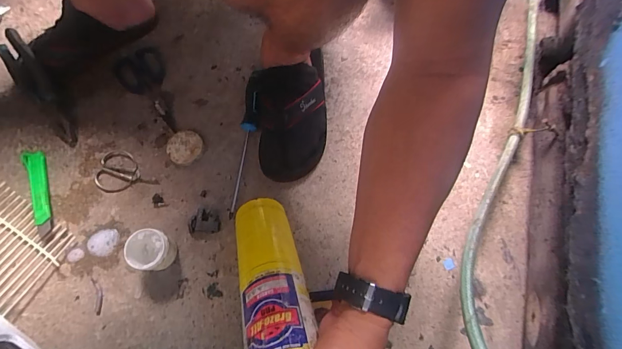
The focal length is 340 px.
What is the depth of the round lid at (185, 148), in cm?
55.0
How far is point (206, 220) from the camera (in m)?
0.497
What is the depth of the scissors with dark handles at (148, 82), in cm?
58.5
